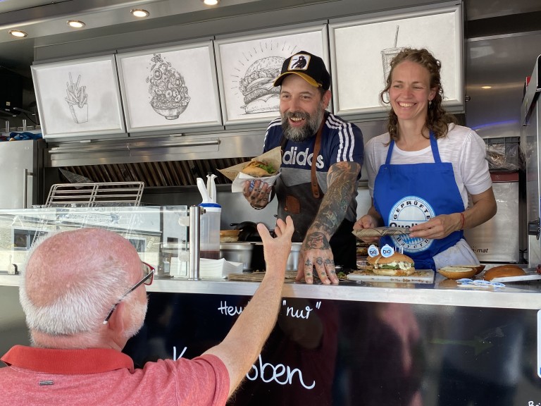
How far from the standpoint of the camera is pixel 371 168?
275 cm

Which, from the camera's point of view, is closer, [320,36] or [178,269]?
[178,269]

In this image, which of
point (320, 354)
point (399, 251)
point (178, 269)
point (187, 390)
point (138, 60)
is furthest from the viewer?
point (138, 60)

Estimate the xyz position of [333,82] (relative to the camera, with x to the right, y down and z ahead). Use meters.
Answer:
(0.50, -0.95, 4.11)

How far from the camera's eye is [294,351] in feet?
5.73

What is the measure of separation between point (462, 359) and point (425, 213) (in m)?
1.10

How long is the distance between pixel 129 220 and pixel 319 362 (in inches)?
38.2

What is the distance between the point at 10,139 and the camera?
5.26 metres

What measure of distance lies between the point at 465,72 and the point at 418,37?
91cm

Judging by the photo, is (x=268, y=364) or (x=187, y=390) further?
(x=268, y=364)

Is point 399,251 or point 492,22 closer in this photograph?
point 399,251

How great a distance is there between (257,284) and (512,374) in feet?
2.75

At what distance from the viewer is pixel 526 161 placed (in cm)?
315

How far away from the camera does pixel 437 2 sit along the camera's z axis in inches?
147

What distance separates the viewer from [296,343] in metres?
1.75

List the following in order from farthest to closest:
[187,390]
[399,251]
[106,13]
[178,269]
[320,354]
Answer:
[106,13]
[399,251]
[178,269]
[320,354]
[187,390]

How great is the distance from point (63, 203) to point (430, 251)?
3363 mm

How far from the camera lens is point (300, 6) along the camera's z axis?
4074 millimetres

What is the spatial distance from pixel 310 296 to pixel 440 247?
993 millimetres

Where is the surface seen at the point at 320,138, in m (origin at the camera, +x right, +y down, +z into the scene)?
(0.26, -0.33, 2.68)

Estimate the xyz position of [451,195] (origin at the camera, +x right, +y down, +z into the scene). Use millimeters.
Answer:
(874, -36, 2502)

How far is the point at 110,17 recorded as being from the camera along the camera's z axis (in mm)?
3959

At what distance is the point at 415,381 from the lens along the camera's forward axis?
159 cm
